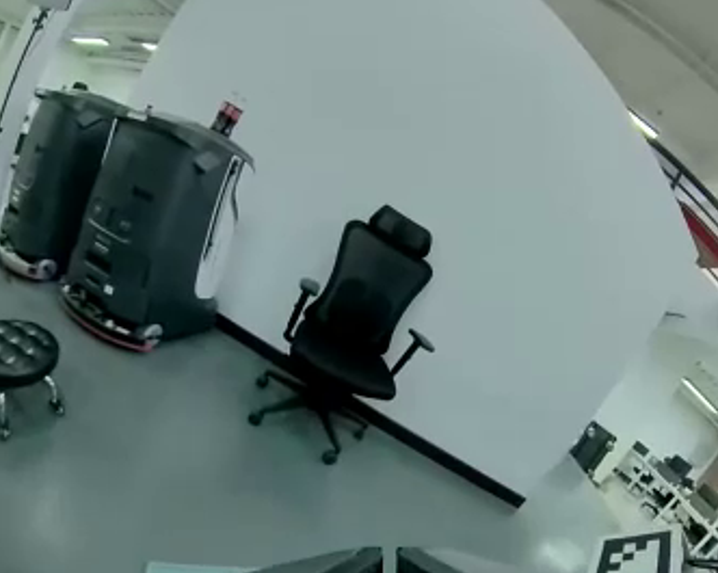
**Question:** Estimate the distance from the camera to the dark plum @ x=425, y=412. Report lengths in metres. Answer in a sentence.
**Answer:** This image doesn't seem to have a dark plum in it.

**Question:** Estimate how far from the lens the surface at x=535, y=526 is. Report lengths in metres. Tell me briefly.
**Answer:** 1.61 metres or so.

**Question:** Tell me the distance from the camera to the white wall @ x=399, y=141. Report lengths in metres. Answer in a sentence.
**Answer:** The white wall @ x=399, y=141 sits about 1.87 metres away.

**Question:** Work out how far the surface at x=533, y=368 is from the camera's viewpoint. Report lengths in metres. Tell me briefly.
**Answer:** Around 1.73 metres.

